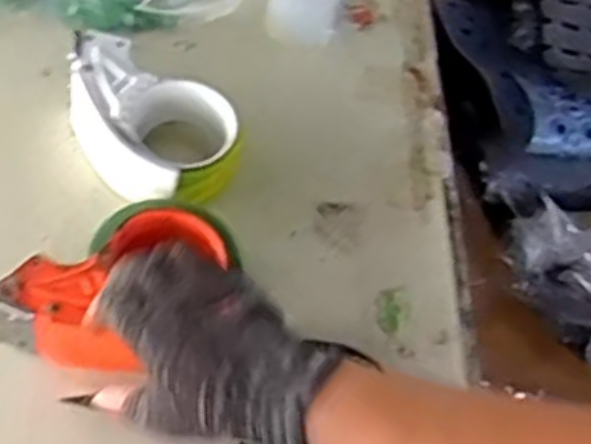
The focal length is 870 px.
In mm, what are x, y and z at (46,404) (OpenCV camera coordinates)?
(-164, 120, 551)

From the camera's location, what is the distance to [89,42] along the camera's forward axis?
2.141ft

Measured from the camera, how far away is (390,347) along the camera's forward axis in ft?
2.042

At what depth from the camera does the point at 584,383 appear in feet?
3.418

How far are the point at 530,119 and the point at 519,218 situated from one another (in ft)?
0.405

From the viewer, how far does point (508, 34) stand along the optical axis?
116.5 centimetres

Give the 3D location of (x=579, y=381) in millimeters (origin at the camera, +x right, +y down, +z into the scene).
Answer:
(309, 180, 1043)

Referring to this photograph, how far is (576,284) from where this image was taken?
99.5cm

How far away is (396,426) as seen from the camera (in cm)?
42.1

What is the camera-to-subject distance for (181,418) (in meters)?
0.439

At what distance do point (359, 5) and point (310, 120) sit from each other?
0.148 metres

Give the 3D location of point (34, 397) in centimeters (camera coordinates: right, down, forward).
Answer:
(-17.3, 11.6, 55.2)

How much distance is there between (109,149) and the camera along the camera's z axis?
0.629 meters

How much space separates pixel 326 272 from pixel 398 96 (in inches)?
7.40

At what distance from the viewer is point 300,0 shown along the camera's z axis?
73.3cm

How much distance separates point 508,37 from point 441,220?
54.7 centimetres

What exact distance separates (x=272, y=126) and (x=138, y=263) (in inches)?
9.31

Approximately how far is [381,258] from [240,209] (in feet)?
0.358
